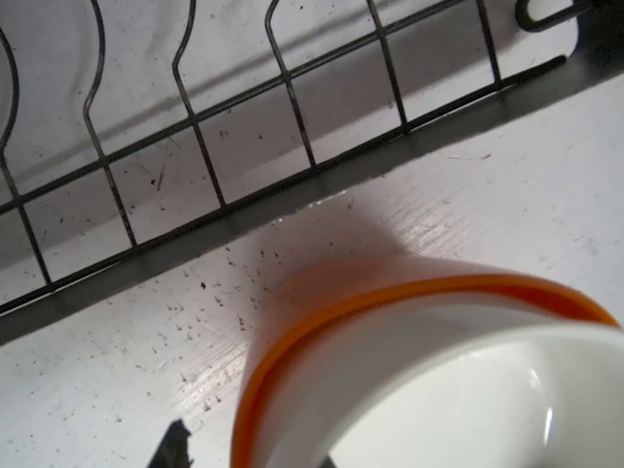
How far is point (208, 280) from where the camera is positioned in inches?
6.31

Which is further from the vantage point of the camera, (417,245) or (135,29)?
(417,245)

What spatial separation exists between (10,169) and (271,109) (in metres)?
0.11

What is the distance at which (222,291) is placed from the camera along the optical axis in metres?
0.16

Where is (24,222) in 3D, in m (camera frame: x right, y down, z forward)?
(-0.120, -0.004, 0.135)

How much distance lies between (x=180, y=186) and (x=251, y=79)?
0.160ft

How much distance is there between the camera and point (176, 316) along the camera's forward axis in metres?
0.16

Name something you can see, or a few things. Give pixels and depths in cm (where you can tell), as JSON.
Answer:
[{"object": "orange bowl", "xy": [245, 419]}, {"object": "white bowl", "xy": [512, 446], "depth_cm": 13.9}]

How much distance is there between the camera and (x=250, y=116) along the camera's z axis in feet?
0.47

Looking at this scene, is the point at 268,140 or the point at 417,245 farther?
the point at 417,245

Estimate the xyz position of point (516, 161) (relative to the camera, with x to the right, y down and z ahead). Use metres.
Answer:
(0.084, -0.029, 0.179)

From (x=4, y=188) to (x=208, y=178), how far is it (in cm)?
8.5

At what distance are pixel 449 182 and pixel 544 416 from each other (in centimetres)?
8.5

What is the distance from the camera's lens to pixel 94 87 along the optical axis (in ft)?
0.42

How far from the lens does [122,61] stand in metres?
0.13

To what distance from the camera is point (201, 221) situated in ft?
0.49

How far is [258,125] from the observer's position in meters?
0.15
